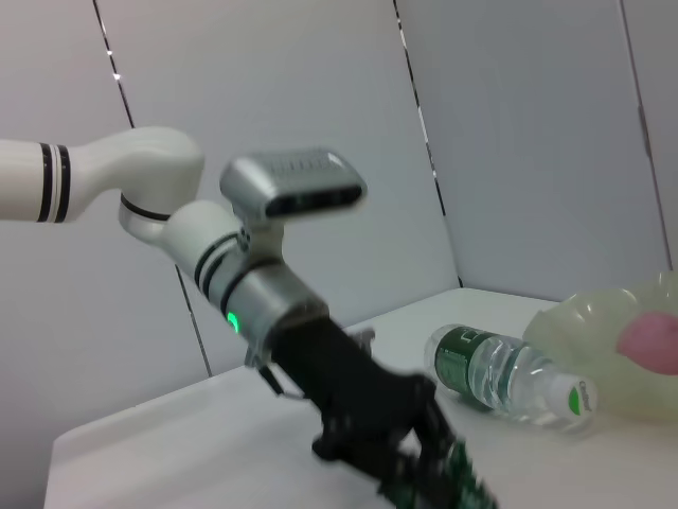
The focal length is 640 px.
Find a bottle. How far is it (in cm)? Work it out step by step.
Position in the image: (511, 378)
Opposite edges: (500, 416), (521, 340)
Span in the image = sqrt((521 - 500)^2 + (416 - 340)^2) = 79 px
True span: about 6.2 cm
Depth = focal length * true span / span in the image = 640 * 6.2 / 79 = 50.2 cm
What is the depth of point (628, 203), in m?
0.638
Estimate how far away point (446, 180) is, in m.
0.941
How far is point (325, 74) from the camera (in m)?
0.904
